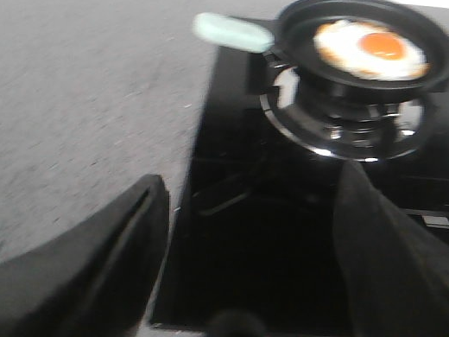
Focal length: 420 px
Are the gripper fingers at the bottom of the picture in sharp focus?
No, the dark fingers close to the camera look blurry.
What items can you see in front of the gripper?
A pan, a fried egg and a black stove
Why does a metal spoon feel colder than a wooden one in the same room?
Metal conducts heat away from your hand faster than wood does.
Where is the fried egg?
The fried egg is in the black pan, which sits on the stove.
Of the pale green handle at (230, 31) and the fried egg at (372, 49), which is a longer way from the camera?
fried egg
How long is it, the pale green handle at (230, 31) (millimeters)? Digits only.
65
